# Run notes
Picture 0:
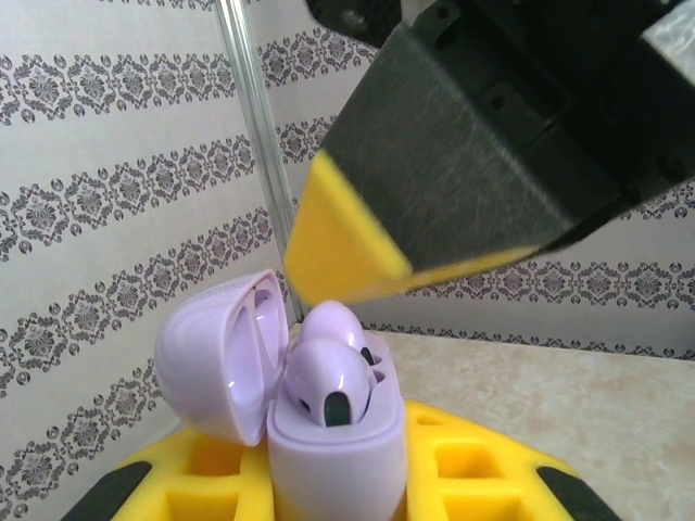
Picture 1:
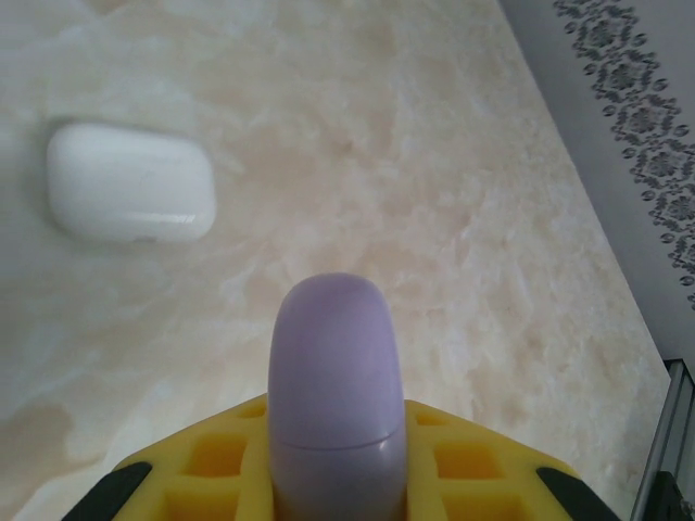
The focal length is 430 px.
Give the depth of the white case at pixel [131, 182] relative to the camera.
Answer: 156 millimeters
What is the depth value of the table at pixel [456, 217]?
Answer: 321 millimeters
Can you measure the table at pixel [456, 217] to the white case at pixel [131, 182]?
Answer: 233 millimeters
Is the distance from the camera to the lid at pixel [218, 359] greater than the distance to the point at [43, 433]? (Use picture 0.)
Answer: no
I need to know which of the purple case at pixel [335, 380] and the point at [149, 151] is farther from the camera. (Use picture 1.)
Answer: the point at [149, 151]
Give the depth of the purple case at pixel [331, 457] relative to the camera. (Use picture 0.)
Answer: 54 millimeters
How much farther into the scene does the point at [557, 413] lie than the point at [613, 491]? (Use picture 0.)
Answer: 103 millimeters
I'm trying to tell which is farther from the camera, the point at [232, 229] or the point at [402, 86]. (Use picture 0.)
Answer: the point at [232, 229]
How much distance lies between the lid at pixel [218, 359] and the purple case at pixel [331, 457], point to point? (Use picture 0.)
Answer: 20 millimeters
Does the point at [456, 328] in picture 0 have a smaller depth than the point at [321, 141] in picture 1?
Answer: no
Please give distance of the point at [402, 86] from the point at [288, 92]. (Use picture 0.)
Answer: 703 millimeters
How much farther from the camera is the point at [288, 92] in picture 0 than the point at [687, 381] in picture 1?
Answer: 183 millimeters
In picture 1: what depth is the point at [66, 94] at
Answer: 169 millimeters
